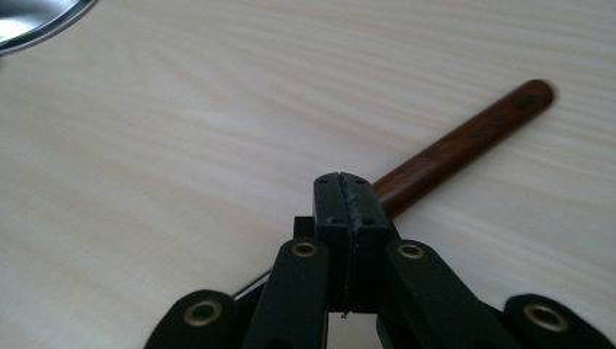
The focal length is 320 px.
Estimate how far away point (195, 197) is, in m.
0.153
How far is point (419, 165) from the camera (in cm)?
14.3
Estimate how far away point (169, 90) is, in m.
0.182
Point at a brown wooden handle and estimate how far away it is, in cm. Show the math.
Location: (407, 183)
Edge pixels: (454, 130), (474, 158)
Size in pixels = √((474 − 454)² + (158 − 130)²) = 34 px
Physical size ≈ 1.6 cm
Distance from the camera = focal length × physical size ÷ size in pixels = 320 × 1.6 ÷ 34 = 15.1 cm
